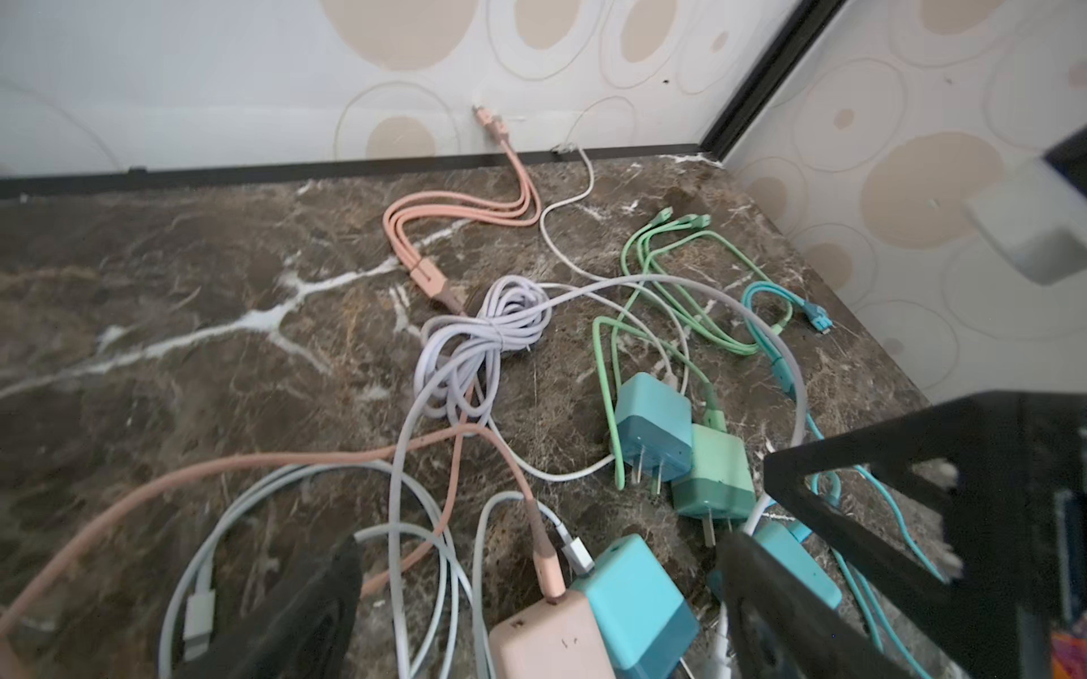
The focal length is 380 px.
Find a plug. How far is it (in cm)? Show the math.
Location: (647, 623)
Edge pixels: (600, 632), (677, 588)
Span in pixels = √((677 − 600)² + (632 − 588)²) = 89 px
Physical span ≈ 4.0 cm
Distance from the camera = focal length × physical span ÷ span in pixels = 380 × 4.0 ÷ 89 = 17.1 cm
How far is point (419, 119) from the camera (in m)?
0.308
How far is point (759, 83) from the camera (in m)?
0.458
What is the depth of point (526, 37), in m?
0.300
